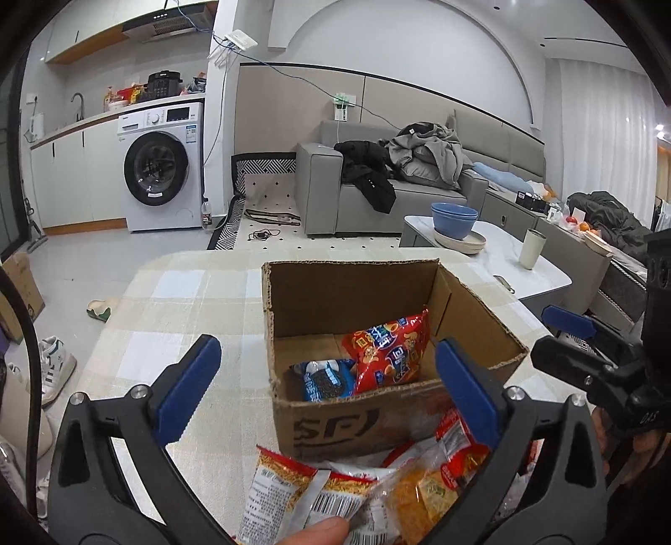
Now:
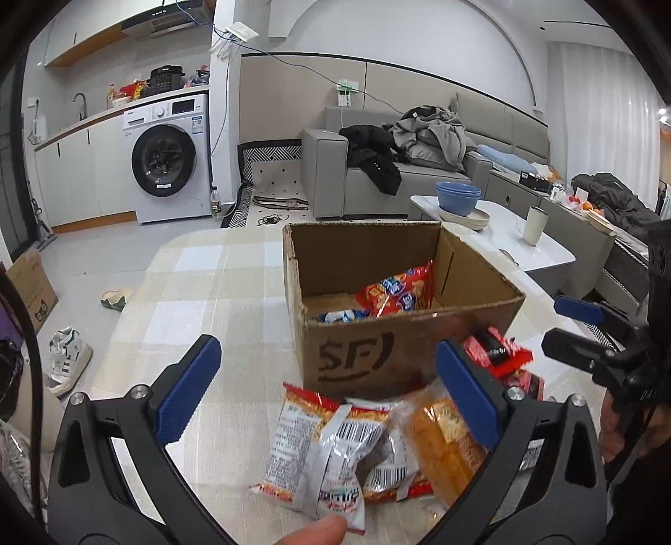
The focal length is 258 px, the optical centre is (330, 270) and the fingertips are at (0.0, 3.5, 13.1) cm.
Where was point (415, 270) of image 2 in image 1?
[408, 320]
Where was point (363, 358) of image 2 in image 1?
[345, 429]
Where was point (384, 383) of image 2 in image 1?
[368, 443]
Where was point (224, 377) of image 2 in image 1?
[199, 424]
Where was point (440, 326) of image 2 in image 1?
[432, 398]
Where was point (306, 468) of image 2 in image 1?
[280, 534]
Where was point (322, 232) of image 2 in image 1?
[305, 270]
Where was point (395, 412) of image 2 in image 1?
[376, 487]
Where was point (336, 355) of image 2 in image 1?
[313, 428]
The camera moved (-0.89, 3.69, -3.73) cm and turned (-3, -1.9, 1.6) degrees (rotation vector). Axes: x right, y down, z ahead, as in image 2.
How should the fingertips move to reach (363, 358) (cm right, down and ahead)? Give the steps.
Match in image 1: (345, 429)
Lens distortion: too large to triangulate
Estimated depth ≈ 21.6 cm
Right of the camera ≈ 2.9 cm
Down from the camera ≈ 7.7 cm
Offset = (right, down, depth) − fingertips = (2.9, 7.7, 21.6) − (0.0, 3.5, 13.1) = (2.9, 4.2, 8.5) cm
Would the fingertips close on that exact spot? no
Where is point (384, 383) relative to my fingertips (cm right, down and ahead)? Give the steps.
Match in image 1: (368, 443)
Lens distortion: too large to triangulate
Estimated depth ≈ 24.6 cm
Right of the camera ≈ 5.6 cm
Down from the camera ≈ 11.8 cm
Offset = (right, down, depth) − fingertips = (5.6, 11.8, 24.6) − (0.0, 3.5, 13.1) = (5.6, 8.3, 11.5) cm
Would the fingertips close on that exact spot? no
